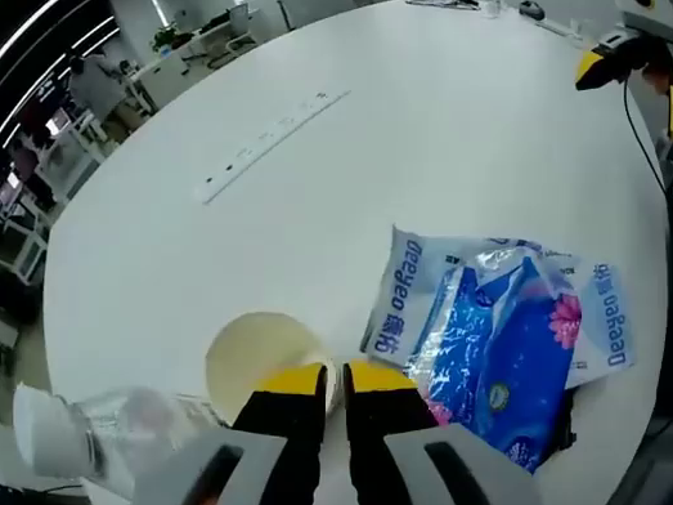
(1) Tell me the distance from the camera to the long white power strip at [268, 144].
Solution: 35.4 cm
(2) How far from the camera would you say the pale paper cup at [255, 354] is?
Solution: 13.3 cm
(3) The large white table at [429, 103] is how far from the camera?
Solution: 33.6 cm
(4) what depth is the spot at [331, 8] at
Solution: 123.4 cm
